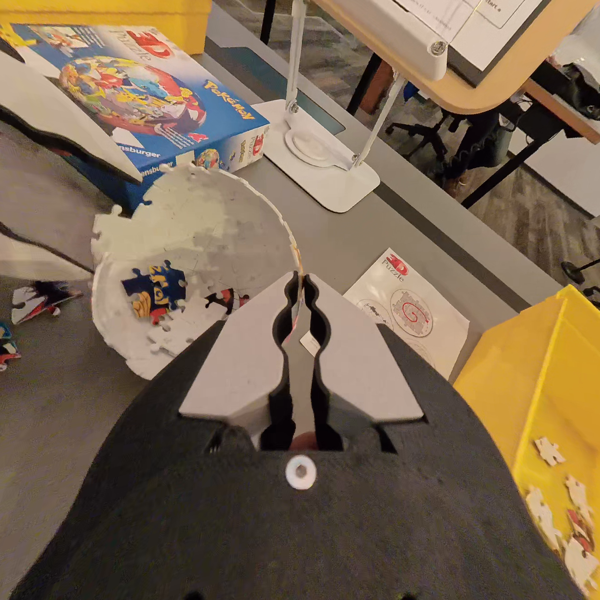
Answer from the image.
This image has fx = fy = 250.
1. How far off is the spot at pixel x=477, y=548 from whoever took this picture?
Roughly 41 mm from the viewpoint.
2. Need the farther of the spot at pixel x=102, y=251 and the spot at pixel x=190, y=212 from the camera.
It would be the spot at pixel x=190, y=212.
3. Where along the depth axis is the spot at pixel x=161, y=391, counting from the camera?
Estimated at 69 mm.
4. How far away does the spot at pixel x=237, y=371 sit from the point where this was shot?
Close to 75 mm.
5. How far back from the lens is the spot at pixel x=575, y=235?
The depth is 2939 mm.
